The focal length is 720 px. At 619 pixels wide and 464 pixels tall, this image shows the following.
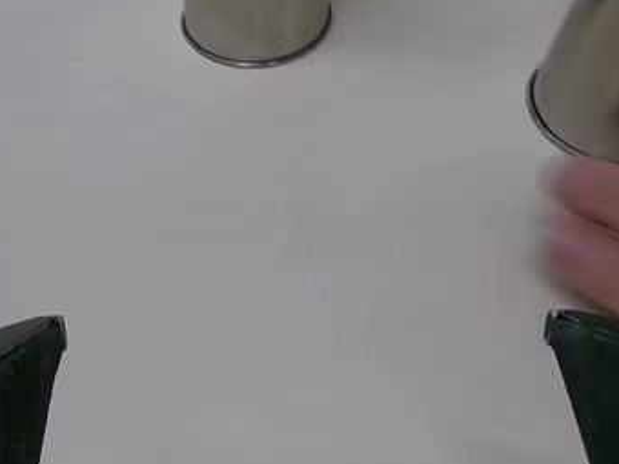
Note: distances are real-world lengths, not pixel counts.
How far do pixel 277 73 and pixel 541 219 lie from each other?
0.11m

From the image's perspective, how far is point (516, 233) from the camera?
24.5 cm

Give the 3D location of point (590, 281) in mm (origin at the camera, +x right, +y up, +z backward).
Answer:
(79, -14, -212)

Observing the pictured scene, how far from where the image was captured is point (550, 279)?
234 mm

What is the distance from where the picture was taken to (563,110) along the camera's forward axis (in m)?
0.27

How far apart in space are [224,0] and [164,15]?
0.04 m

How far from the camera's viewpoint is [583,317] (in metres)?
0.10

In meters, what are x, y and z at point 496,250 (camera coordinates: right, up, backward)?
(0.060, -0.006, -0.240)

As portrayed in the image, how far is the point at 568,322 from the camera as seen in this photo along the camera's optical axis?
4.08 inches

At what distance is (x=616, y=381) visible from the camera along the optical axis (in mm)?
90

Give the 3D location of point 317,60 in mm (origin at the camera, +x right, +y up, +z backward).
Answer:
(3, 67, -290)

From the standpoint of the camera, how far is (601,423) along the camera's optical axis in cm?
9.2

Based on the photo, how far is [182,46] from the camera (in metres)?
0.29

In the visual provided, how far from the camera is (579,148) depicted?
0.27 metres
